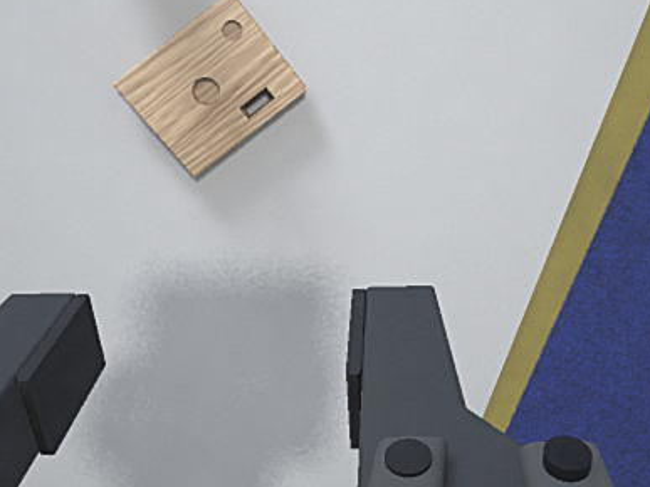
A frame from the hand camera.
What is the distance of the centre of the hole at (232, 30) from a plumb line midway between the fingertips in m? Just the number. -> 0.04
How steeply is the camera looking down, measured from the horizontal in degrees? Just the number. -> 71
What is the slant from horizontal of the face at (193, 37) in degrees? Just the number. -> 0
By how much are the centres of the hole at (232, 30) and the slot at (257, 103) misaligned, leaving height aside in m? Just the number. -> 0.03
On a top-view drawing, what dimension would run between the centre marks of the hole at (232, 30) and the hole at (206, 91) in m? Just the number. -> 0.03
